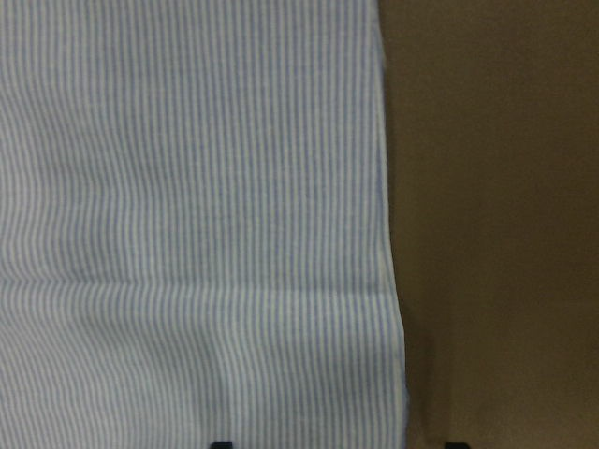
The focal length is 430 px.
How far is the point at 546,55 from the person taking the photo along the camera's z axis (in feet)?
0.420

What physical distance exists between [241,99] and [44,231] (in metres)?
0.081

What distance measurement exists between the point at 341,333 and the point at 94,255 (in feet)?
0.287

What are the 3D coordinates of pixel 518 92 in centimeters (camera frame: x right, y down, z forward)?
(6.6, -4.0, 13.0)

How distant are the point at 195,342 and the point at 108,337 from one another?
3.1 cm

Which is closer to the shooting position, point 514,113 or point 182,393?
point 514,113

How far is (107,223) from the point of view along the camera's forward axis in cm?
14.5

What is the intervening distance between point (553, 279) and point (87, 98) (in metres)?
0.161

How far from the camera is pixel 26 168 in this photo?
14.5 centimetres

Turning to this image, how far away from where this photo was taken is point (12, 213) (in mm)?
147

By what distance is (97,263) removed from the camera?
0.149 meters

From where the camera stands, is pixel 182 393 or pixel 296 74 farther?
pixel 182 393

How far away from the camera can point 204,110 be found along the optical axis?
0.450 feet

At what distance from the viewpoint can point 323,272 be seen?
14.4 centimetres

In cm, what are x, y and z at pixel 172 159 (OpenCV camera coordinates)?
(-4.2, -2.1, 14.1)

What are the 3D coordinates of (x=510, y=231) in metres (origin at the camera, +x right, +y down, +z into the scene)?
(0.067, 0.003, 0.138)

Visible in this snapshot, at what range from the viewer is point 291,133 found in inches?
5.37

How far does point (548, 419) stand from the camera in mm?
149

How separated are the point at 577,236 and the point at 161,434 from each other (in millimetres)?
159

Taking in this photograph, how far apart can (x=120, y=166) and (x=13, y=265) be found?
53 mm
